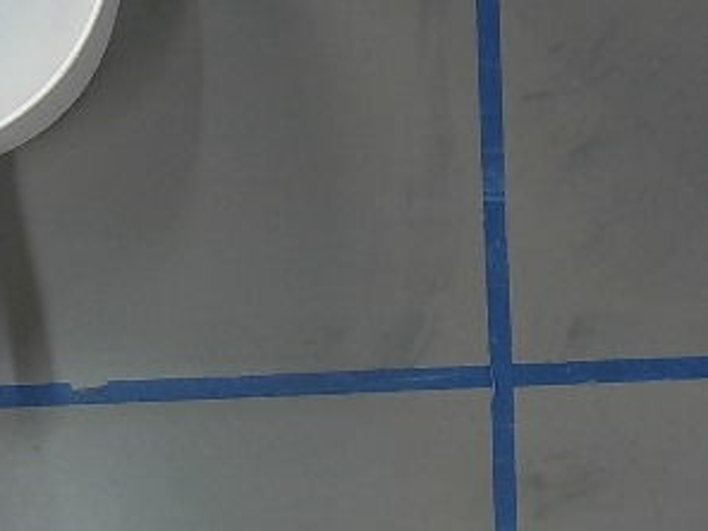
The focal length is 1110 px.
Let me know the depth of the point at <618, 29>. Use centimetres.
48.6
Estimate the distance that separates the point at <618, 29> and the point at <233, 154>. Use centimetres.
17.3
How far does the point at <436, 187> sit from the point at <206, 228> (centimetres)?
10.1
How much distance separates the camera from the point at <436, 187> (centimetres)?
48.5
Along the viewing direction, how far away is the point at <209, 321> (centimetres)?
48.4
Could you estimate how far the point at <233, 154> is from the camera (centimetres)?
48.7
